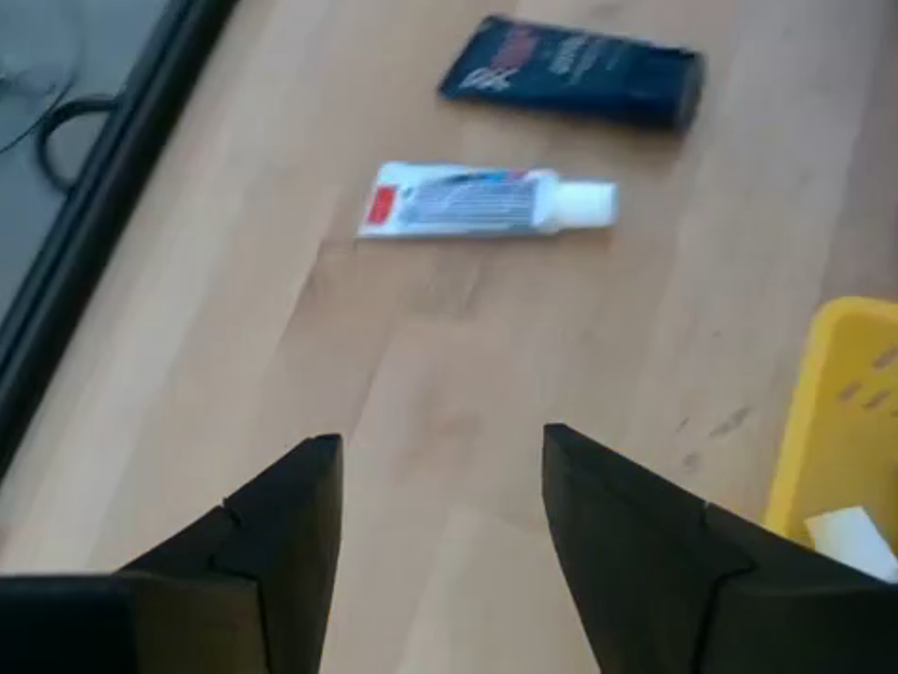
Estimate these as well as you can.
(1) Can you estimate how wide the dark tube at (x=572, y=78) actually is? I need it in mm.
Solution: About 34 mm.
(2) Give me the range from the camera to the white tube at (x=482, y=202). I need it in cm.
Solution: About 23.5 cm from the camera.
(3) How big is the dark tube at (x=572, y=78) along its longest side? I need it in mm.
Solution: 105 mm end to end.
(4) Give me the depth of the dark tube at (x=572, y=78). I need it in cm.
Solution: Roughly 23.5 cm.
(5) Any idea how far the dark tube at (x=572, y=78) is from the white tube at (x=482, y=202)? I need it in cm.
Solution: Roughly 6.0 cm in a straight line.
